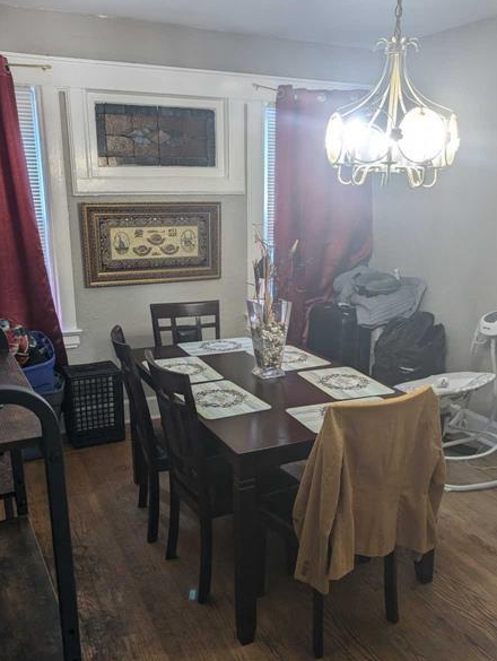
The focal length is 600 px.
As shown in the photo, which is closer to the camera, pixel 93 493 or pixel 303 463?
pixel 303 463

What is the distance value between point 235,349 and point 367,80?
98.0 inches

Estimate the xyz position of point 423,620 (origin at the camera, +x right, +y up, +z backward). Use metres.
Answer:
(0.66, -1.09, -2.19)

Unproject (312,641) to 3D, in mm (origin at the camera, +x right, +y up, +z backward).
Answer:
(227, -1105, -2082)

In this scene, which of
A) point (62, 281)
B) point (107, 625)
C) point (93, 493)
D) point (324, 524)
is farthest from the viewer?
point (62, 281)

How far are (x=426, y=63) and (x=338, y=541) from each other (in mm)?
3418

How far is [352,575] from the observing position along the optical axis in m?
2.49

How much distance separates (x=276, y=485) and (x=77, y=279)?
210 cm

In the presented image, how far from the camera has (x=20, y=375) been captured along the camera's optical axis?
1503mm

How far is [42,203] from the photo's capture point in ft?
12.1

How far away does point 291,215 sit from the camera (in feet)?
14.1

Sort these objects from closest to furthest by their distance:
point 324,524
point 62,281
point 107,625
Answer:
point 324,524 < point 107,625 < point 62,281

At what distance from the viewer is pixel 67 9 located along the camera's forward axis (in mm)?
3498

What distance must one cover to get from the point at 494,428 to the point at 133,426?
2.22 m

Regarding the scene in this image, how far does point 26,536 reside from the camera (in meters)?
1.50

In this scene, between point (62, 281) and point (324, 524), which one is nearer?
point (324, 524)

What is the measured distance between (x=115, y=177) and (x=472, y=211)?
7.37 feet

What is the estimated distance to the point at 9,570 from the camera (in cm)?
137

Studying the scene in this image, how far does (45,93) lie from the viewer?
3566 mm

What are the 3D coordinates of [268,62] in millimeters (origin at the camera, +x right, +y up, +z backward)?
(135, 1786, -4097)

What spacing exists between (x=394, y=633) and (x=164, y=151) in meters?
3.04

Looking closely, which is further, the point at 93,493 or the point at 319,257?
the point at 319,257

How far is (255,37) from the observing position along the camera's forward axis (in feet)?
13.2
